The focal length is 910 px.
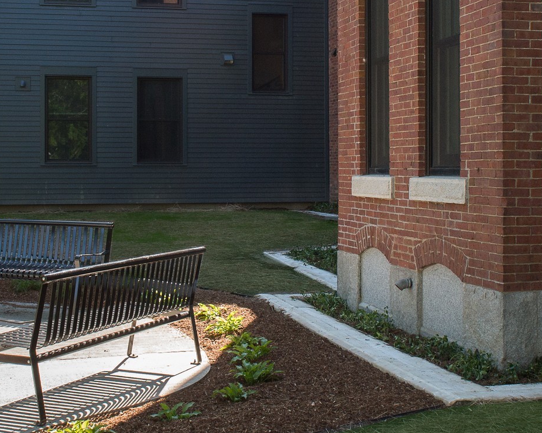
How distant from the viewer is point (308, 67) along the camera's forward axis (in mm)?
20520

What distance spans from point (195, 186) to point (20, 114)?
411cm

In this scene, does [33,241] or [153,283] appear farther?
[33,241]

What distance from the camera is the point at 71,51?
19.2m

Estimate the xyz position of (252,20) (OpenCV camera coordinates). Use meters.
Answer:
(-0.41, -4.44, 20.33)

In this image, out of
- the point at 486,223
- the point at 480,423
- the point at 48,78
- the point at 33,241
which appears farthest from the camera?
the point at 48,78

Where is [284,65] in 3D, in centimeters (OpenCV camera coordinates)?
(30, -343, 2052)

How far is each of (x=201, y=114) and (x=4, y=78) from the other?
4.30 metres

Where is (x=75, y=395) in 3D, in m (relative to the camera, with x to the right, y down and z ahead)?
(-1.31, 1.19, 6.12)

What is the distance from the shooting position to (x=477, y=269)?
6862 mm

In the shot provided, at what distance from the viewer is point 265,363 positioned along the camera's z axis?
6779 mm

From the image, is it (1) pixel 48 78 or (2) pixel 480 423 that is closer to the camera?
(2) pixel 480 423

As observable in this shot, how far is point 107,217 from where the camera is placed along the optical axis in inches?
755

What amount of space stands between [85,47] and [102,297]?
14.0m

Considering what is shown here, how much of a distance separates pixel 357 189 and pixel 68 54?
11780 millimetres

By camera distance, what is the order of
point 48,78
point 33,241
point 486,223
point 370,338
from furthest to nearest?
point 48,78, point 33,241, point 370,338, point 486,223

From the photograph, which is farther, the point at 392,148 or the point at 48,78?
the point at 48,78

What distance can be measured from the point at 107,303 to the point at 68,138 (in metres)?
13.7

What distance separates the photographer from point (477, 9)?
676cm

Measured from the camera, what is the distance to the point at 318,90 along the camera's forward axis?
20635 mm

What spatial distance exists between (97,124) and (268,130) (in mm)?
3839

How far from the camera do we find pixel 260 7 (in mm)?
20185

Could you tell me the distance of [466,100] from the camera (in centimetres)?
696
